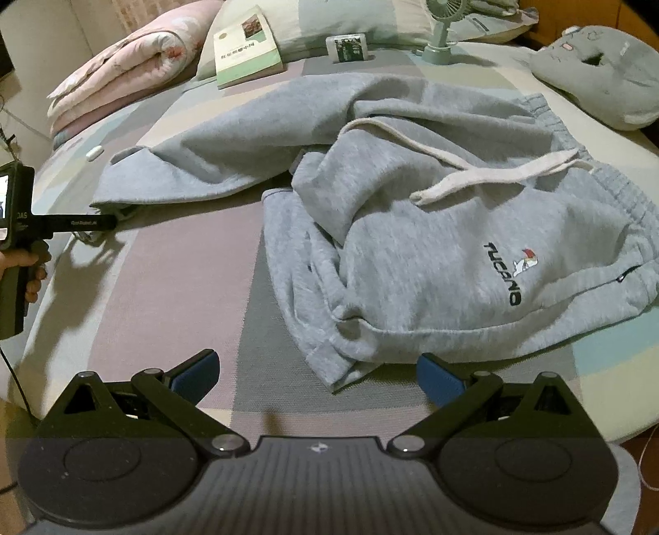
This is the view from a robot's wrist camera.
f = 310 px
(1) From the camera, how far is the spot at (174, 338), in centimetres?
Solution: 22.3 cm
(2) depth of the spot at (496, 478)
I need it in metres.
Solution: 0.041 m
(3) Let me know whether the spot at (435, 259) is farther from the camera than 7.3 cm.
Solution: yes
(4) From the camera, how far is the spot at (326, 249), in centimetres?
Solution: 17.9 cm
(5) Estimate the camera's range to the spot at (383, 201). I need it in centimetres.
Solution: 17.3 cm
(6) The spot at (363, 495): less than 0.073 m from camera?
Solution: yes
